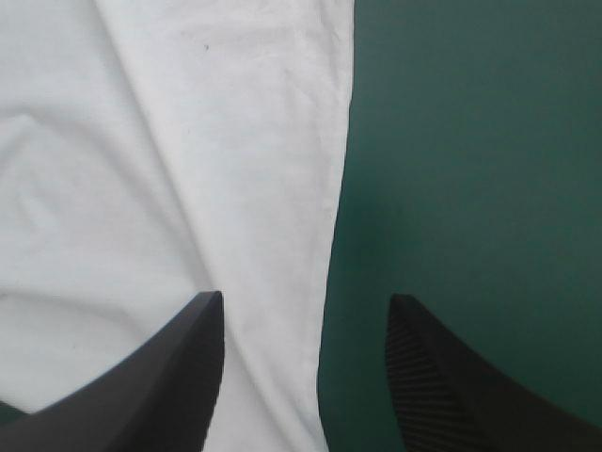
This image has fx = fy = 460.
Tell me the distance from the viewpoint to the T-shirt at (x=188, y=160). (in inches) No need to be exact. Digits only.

10

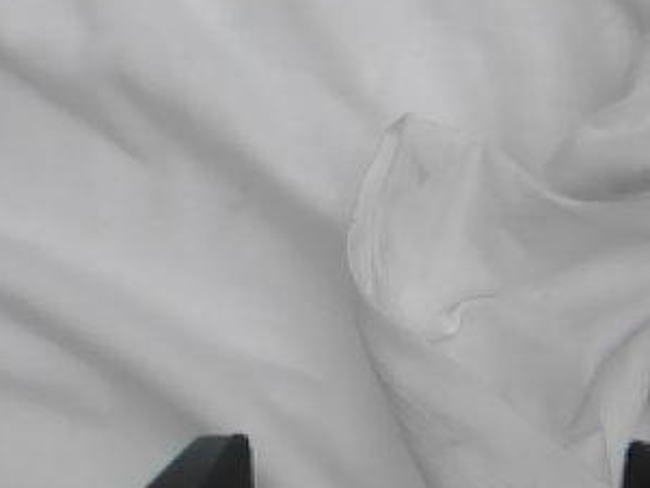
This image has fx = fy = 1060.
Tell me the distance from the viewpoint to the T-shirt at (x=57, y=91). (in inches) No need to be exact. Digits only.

13

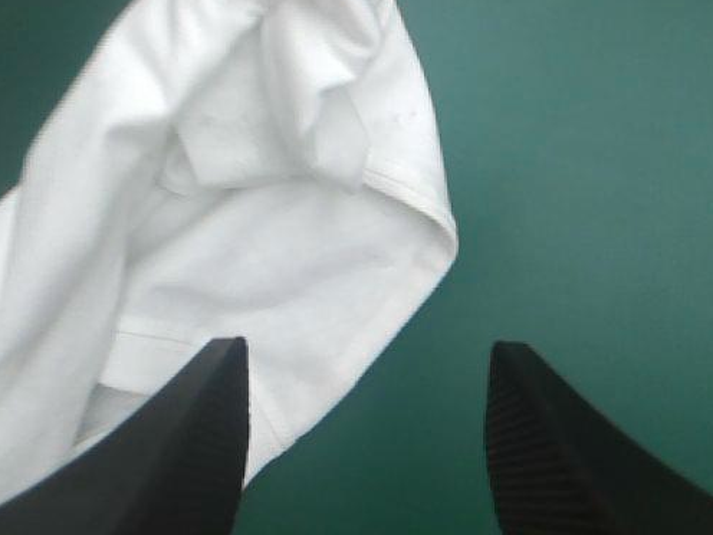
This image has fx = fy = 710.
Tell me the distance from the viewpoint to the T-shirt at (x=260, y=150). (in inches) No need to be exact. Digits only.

8

